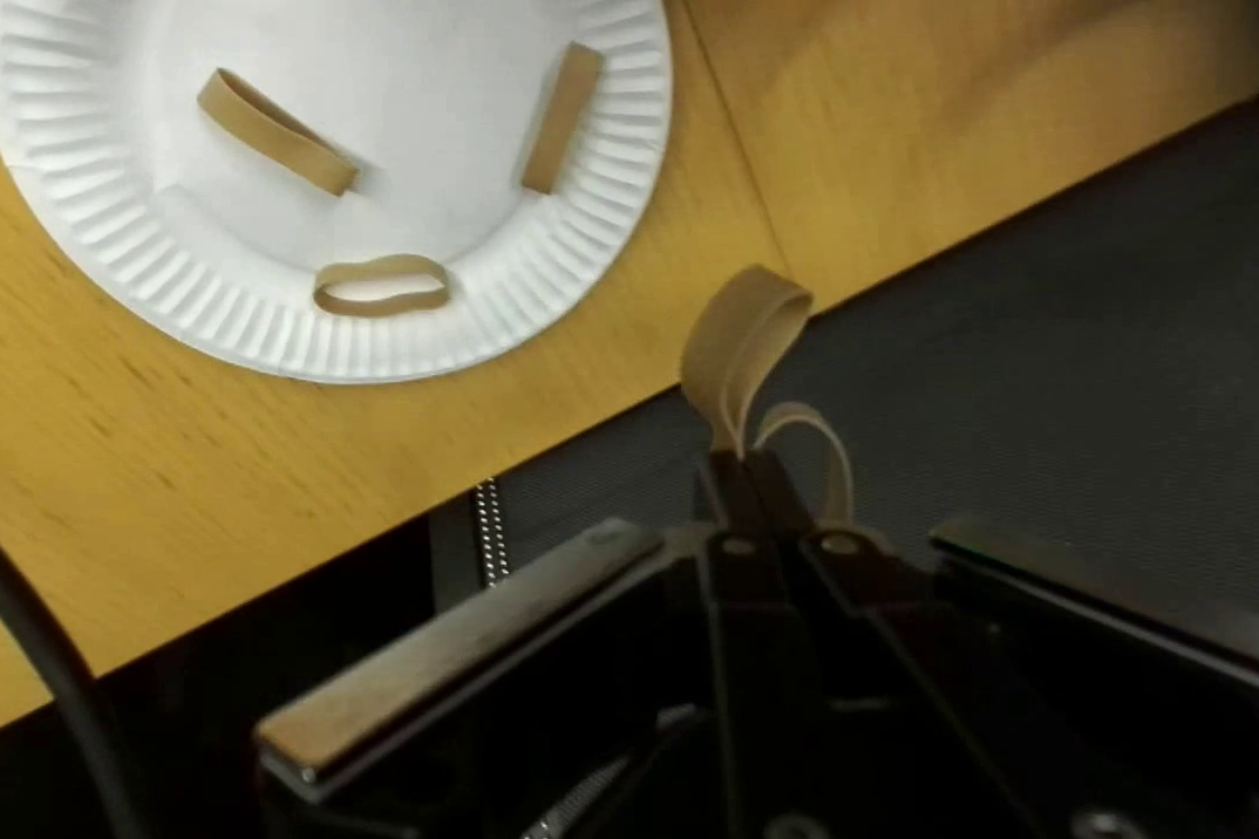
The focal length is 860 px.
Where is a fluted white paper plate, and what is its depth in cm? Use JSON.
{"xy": [87, 195], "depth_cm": 30.3}
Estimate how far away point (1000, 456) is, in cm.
38.6
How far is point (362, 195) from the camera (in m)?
0.329
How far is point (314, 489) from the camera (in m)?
0.424
